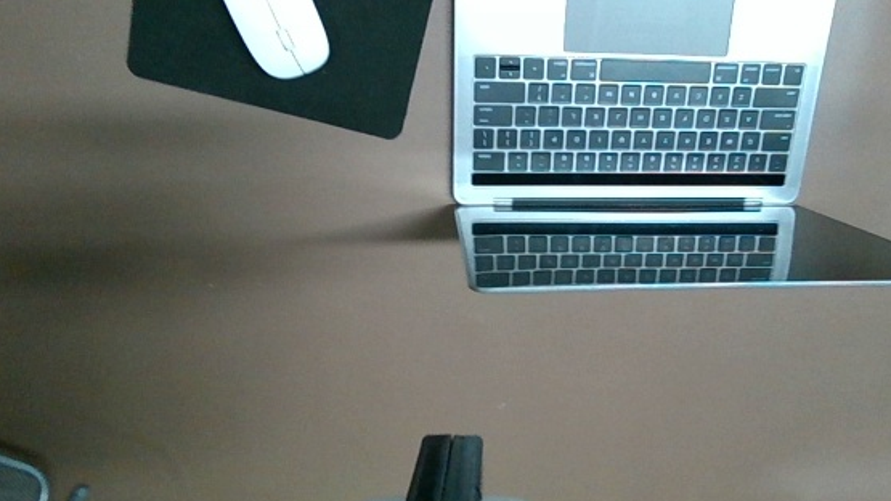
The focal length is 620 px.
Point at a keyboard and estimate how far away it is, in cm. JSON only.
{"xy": [548, 116], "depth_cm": 49.7}
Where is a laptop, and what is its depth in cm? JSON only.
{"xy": [638, 69], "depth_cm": 49.2}
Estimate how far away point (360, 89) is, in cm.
47.9
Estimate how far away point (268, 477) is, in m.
0.59
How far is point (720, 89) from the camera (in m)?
0.51
